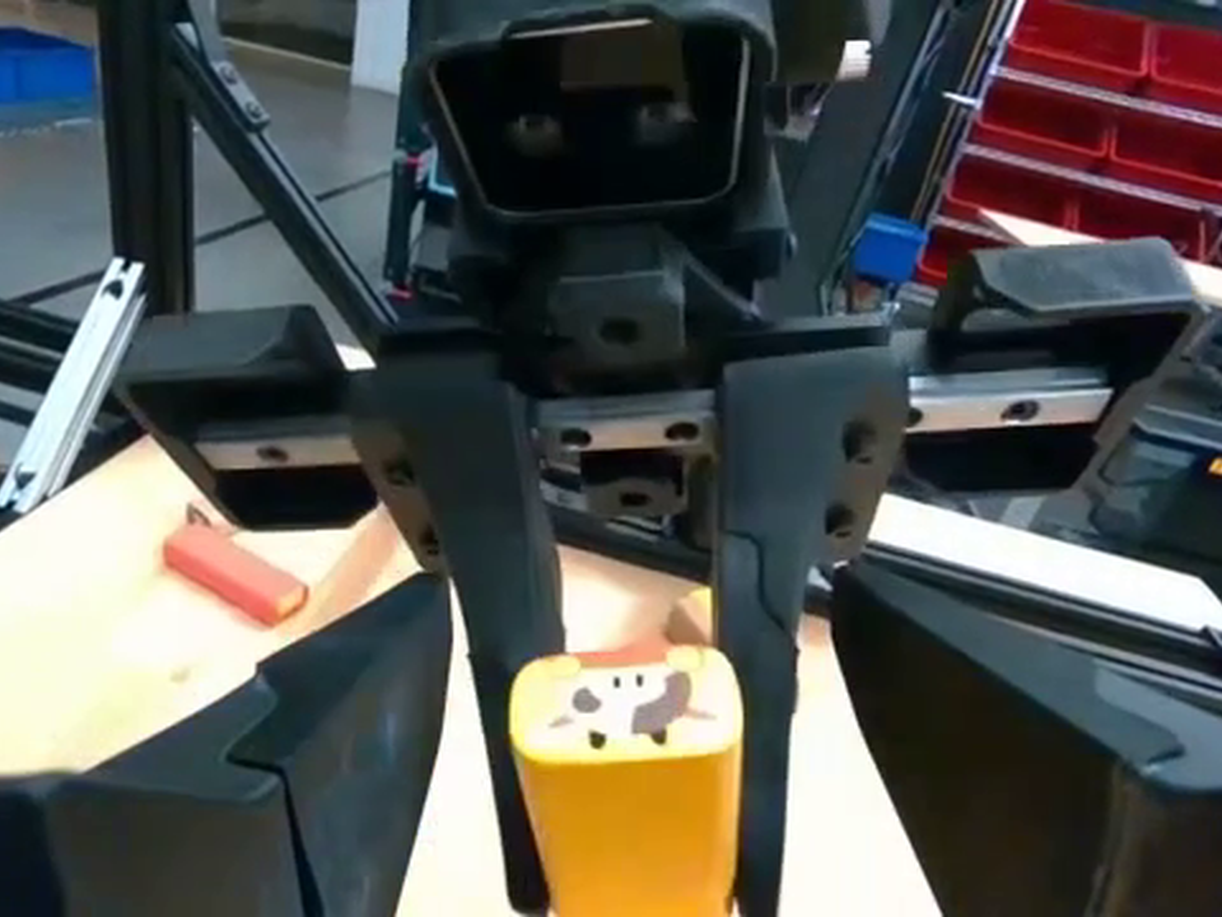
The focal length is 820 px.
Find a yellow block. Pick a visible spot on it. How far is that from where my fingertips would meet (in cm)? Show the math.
Where the fingertips would meet: at (643, 602), depth ≈ 10.9 cm
Yellow block: at (625, 714), depth ≈ 8.6 cm
Forward = object depth - fingertip depth = 8.6 - 10.9 = -2.3 cm
Right of the fingertips ≈ -0.4 cm
Down from the fingertips ≈ 0.8 cm
Total distance = sqrt(forward^2 + right^2 + down^2) = sqrt((-2.3)^2 + (-0.4)^2 + 0.8^2) = 2.5 cm
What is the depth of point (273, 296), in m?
2.75
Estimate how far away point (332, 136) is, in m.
4.70
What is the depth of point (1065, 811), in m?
0.06
